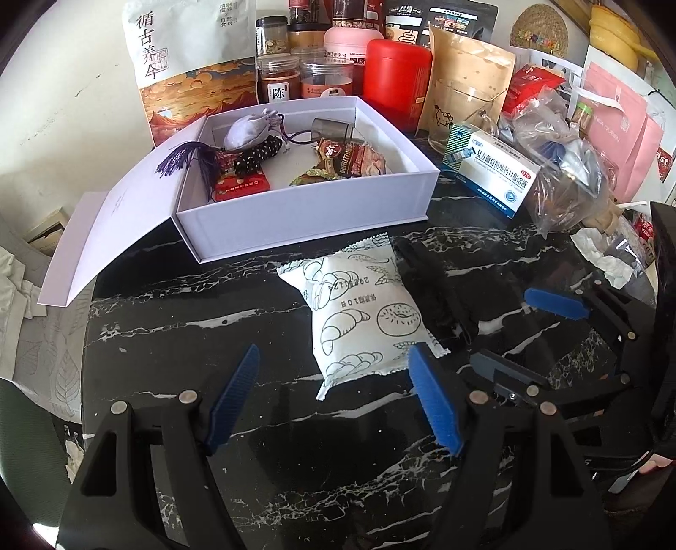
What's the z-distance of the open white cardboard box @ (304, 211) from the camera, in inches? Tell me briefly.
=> Roughly 7.9 inches from the viewpoint.
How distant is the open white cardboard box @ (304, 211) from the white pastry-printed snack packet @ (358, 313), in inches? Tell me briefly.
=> approx 3.9 inches
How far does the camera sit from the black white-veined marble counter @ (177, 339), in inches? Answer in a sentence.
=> I'd say 6.7 inches.
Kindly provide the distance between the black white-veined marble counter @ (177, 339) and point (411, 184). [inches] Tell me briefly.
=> Roughly 9.0 inches.
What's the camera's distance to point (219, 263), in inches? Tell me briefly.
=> Maybe 8.4 inches.
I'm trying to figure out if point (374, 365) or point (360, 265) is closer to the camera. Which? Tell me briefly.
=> Point (374, 365), by the look of it.
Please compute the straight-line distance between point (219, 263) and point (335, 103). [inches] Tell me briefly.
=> Roughly 11.3 inches.
